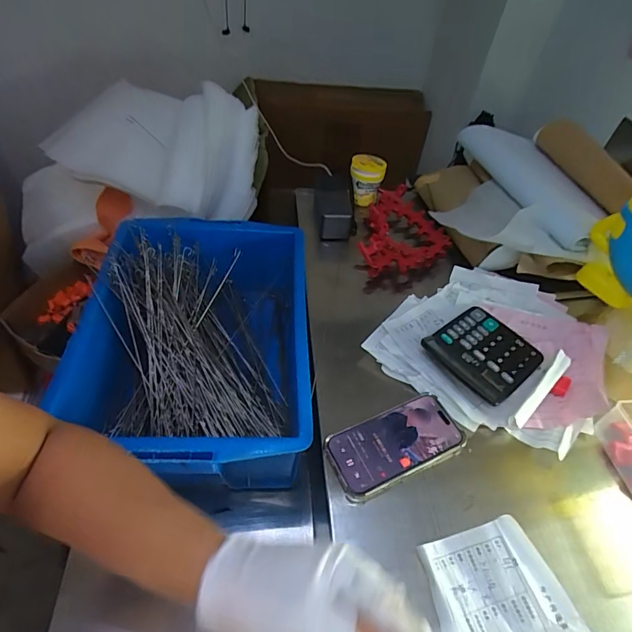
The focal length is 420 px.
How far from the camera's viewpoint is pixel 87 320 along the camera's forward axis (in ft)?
1.94

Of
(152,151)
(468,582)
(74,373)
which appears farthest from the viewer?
(152,151)

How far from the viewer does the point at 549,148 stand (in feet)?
2.74

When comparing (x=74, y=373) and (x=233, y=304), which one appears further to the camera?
(x=233, y=304)

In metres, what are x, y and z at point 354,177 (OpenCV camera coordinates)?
(0.070, -0.250, 0.762)

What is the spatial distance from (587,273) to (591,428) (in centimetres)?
20.9

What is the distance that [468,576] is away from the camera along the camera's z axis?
399 mm

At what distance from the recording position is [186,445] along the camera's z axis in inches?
17.82

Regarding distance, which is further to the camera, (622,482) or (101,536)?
(622,482)

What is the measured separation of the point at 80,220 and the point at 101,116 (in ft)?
0.93

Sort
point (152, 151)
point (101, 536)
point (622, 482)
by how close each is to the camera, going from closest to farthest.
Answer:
point (101, 536), point (622, 482), point (152, 151)

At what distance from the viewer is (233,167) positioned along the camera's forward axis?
0.96 meters

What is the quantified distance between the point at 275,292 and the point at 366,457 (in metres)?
0.39

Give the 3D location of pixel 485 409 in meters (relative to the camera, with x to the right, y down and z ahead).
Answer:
(0.207, 0.115, 0.515)

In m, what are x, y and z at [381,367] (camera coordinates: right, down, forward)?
(0.085, 0.066, 0.542)

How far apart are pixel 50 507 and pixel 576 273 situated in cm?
66.0

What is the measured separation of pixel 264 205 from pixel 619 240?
36.36 inches

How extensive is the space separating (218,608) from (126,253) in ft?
1.73

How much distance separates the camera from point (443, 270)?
28.88 inches

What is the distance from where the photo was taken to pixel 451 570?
1.307 feet

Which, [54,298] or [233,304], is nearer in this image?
[233,304]

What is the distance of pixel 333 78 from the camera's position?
1.26 meters

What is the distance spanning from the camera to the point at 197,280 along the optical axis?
68.6cm
